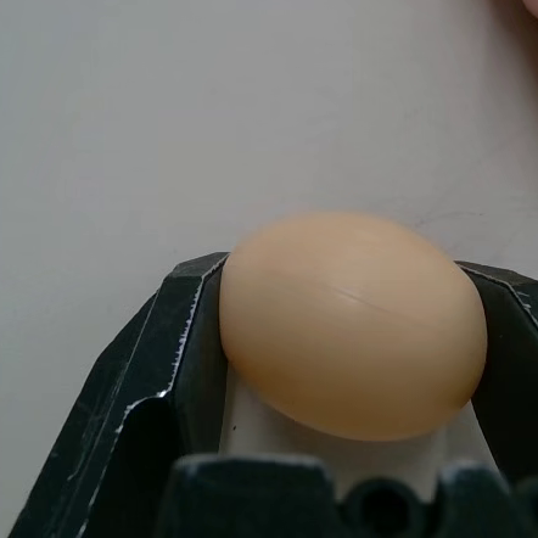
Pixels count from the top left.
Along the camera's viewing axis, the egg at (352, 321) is 71 mm out.
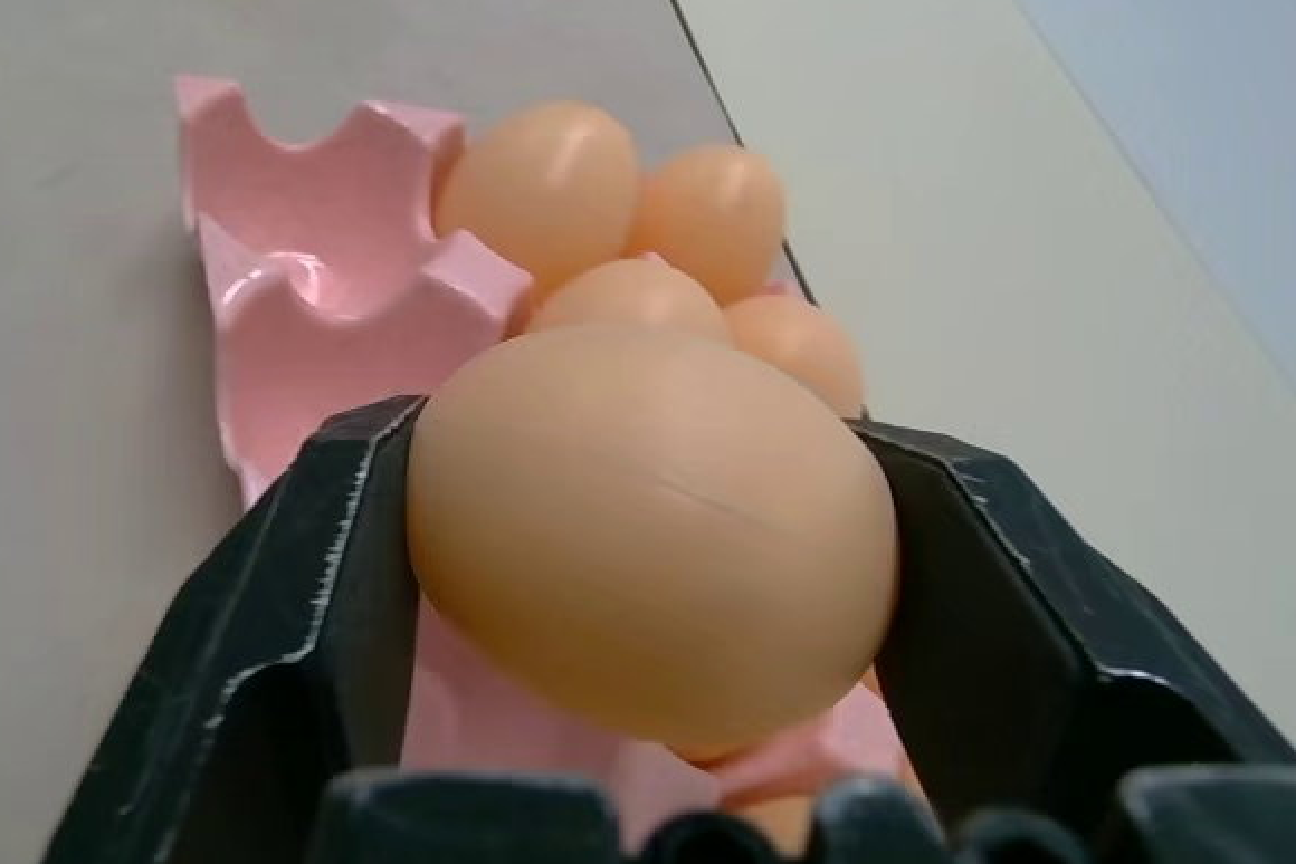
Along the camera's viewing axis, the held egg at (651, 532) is 74 mm out.
